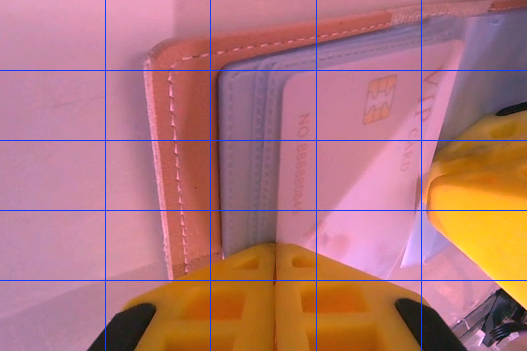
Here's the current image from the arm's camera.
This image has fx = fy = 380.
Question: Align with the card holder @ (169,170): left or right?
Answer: left

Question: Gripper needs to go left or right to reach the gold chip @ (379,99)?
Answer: right

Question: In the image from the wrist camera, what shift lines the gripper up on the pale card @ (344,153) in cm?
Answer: right 1.6, then up 2.7

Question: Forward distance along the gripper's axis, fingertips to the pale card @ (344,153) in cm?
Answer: 0.8

